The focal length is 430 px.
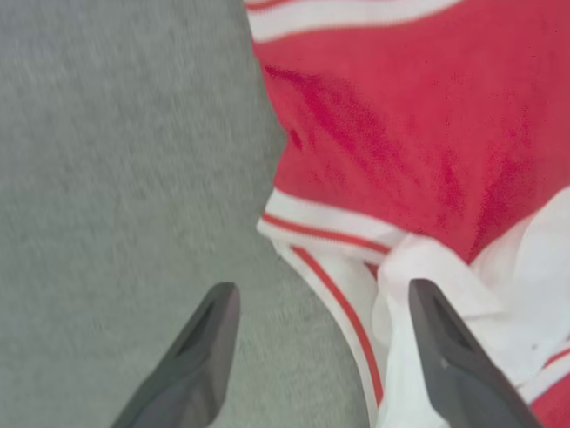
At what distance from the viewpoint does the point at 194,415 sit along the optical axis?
77 millimetres

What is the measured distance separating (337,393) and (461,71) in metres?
0.145

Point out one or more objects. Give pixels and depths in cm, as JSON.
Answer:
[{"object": "garment", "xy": [473, 138], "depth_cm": 15.7}]

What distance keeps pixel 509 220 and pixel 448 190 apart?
0.094 ft

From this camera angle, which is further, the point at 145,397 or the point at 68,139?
the point at 68,139

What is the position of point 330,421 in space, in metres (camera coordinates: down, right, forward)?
(0.095, 0.021, 0.193)

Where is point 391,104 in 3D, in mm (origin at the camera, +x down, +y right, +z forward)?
(-40, 39, 154)

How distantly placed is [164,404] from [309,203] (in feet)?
0.334

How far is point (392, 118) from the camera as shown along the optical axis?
15.5 cm

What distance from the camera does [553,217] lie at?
0.156m

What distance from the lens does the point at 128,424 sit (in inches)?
2.71

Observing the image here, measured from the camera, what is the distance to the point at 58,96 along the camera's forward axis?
0.188 m

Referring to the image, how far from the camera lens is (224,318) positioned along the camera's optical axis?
3.70 inches

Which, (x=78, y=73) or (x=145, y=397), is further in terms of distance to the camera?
(x=78, y=73)

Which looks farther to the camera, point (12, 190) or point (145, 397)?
point (12, 190)

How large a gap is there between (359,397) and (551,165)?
0.129 m

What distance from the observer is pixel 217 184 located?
18.3cm

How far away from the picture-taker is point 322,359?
0.616ft
